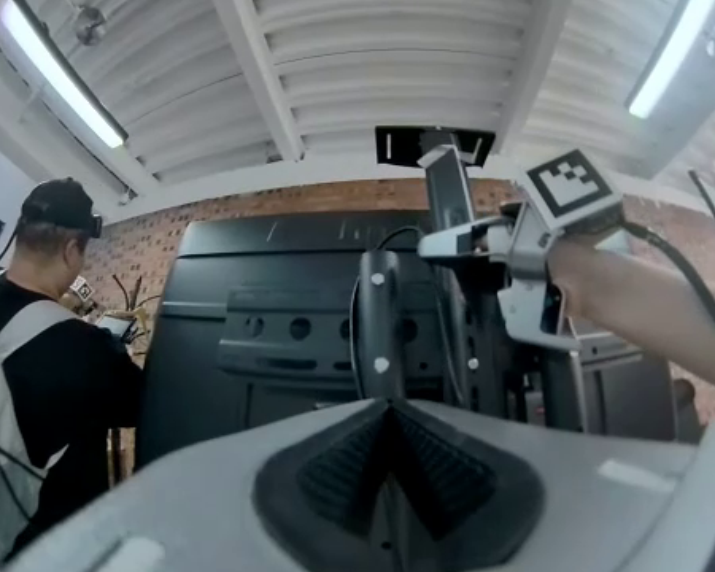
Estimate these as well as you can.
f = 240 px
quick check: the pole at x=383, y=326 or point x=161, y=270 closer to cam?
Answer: the pole at x=383, y=326
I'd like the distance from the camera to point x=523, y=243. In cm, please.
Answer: 15.1 cm
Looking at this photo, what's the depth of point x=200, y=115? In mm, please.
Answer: 1275 mm
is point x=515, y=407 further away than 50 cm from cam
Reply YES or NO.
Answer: NO
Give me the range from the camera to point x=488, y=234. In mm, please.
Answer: 186 mm
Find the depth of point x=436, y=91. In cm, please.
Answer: 113.9 cm
